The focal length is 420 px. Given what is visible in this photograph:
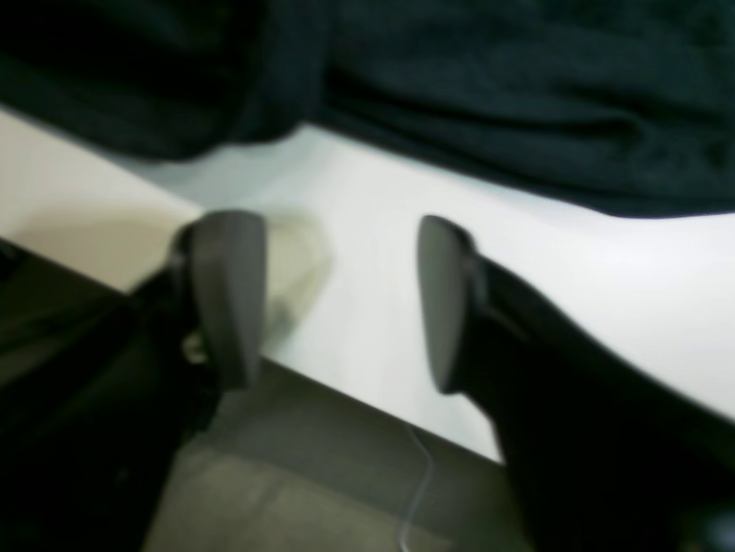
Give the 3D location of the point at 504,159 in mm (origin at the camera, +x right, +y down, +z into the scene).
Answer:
(43, -37, 136)

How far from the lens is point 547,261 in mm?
146

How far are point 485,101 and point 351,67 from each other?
42 millimetres

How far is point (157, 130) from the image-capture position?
0.12m

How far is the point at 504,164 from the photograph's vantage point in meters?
0.14

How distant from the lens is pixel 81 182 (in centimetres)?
13.0

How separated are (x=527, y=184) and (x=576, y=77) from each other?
0.04m

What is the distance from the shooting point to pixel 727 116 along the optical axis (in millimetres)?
143

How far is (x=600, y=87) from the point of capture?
13.6cm

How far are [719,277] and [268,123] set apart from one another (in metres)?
0.16

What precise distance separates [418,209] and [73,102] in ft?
0.37

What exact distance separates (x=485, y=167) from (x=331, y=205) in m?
0.05

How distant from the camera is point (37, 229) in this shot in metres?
0.13

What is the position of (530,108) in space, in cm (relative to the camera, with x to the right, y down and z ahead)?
(5.0, -5.2, 13.4)

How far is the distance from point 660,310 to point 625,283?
1.7 centimetres

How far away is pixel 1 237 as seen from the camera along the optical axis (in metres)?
0.13

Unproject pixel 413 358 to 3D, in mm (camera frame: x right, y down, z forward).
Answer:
(16, 29, 148)

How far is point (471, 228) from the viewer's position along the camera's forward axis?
142mm
